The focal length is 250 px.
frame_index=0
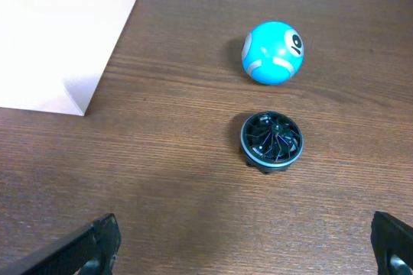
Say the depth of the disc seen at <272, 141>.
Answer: around 204 mm
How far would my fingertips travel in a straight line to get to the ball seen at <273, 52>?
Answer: around 173 mm
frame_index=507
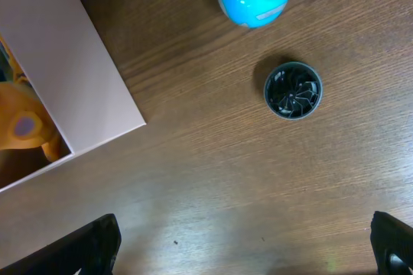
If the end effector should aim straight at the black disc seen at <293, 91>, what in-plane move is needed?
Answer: right by 49 mm, up by 15 mm
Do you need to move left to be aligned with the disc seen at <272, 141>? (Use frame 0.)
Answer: no
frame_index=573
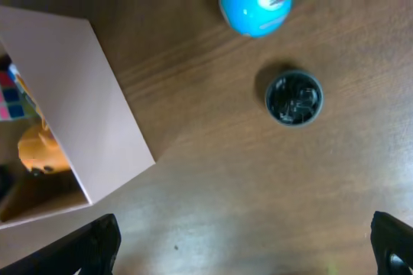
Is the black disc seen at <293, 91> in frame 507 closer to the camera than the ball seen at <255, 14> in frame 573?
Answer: no
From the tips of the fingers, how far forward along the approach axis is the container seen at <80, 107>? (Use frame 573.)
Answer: around 166 mm
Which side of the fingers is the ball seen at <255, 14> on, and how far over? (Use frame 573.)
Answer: right by 12 mm
